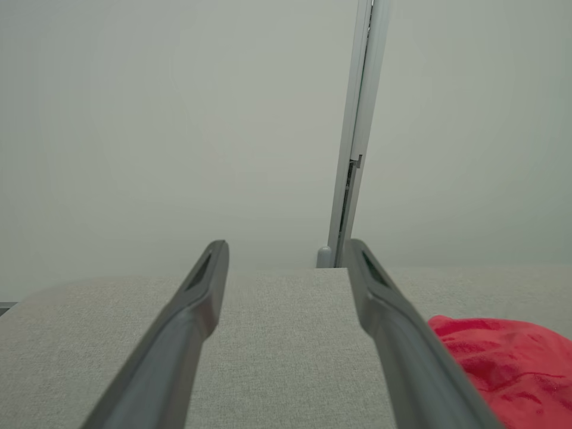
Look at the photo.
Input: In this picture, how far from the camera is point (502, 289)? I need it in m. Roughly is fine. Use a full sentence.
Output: Seen from the camera, point (502, 289) lies at a depth of 0.44 m.
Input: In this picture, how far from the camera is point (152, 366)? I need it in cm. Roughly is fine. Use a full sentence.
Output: From where the picture was taken, point (152, 366) is about 6 cm away.
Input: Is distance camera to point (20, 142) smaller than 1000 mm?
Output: yep
